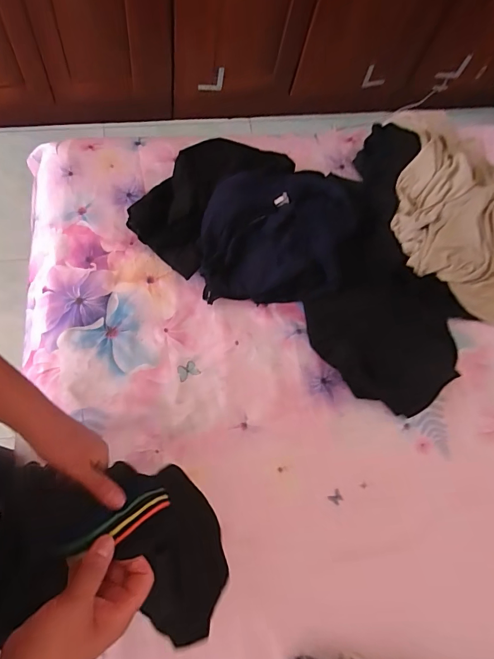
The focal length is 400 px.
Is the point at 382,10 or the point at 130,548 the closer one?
the point at 130,548

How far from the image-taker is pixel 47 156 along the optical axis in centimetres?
79.9

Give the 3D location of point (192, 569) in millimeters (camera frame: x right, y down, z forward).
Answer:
(-62, 237, 402)

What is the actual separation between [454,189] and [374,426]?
0.49 meters

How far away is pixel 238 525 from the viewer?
63.7 cm

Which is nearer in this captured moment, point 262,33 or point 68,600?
point 68,600

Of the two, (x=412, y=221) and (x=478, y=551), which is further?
(x=412, y=221)

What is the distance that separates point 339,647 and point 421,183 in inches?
31.64

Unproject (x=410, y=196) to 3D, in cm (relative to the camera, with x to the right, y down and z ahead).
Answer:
(29.9, -26.7, 84.7)

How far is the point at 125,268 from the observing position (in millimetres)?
732

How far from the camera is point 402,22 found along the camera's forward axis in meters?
1.53

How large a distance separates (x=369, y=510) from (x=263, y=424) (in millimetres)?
208

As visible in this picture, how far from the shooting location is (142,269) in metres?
0.74

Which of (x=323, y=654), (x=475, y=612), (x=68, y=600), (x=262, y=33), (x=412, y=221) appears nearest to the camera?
(x=68, y=600)

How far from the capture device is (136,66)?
142.6cm

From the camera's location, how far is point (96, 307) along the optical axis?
69.2cm

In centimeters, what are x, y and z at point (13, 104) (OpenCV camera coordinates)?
(-86.9, -83.5, 128.5)

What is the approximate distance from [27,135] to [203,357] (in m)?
1.28

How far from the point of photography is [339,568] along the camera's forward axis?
65.3 cm

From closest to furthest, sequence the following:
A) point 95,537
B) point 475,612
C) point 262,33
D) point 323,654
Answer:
point 95,537 → point 323,654 → point 475,612 → point 262,33

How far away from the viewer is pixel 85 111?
4.649 ft

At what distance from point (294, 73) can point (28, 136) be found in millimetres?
1056

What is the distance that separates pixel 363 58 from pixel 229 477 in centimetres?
164.3
